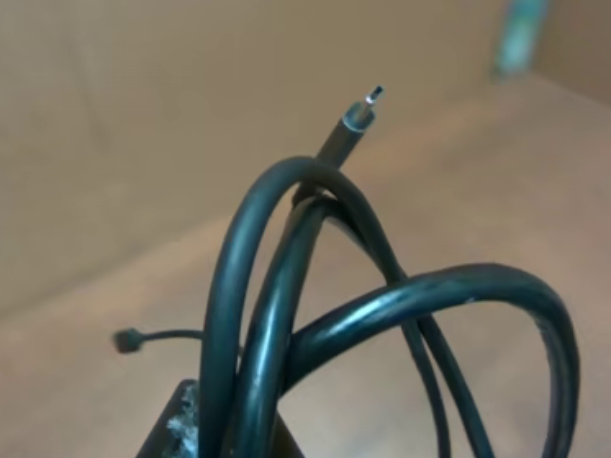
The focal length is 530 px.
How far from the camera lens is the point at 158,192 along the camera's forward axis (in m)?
0.67

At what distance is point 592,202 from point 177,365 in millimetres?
574

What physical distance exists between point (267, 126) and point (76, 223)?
281 mm

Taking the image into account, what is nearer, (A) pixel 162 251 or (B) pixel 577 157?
(A) pixel 162 251

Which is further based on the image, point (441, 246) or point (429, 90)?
point (429, 90)

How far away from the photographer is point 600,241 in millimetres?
700

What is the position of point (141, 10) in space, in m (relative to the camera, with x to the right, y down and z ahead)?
(-0.168, -0.224, 0.525)

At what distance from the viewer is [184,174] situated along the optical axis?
0.67 meters

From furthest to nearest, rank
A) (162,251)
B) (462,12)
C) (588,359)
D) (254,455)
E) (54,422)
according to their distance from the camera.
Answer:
(462,12)
(162,251)
(588,359)
(54,422)
(254,455)

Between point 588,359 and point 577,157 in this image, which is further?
point 577,157

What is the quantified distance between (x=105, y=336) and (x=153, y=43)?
13.23 inches

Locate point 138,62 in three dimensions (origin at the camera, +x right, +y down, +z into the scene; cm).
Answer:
(-18.0, -18.0, 55.4)

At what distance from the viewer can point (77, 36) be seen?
0.50m

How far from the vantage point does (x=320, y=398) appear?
0.55m

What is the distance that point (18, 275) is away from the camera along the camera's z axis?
602 mm

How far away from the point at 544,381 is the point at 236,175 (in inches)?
17.15

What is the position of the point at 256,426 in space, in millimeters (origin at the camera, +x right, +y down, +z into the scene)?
(-7, 27, 72)

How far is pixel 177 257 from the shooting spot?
0.69 m

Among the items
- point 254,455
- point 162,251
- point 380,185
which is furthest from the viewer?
point 380,185

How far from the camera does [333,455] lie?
1.666 ft

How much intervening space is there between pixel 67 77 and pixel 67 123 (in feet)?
0.17

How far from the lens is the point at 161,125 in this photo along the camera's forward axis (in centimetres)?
61.3

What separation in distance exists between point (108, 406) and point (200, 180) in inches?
12.04
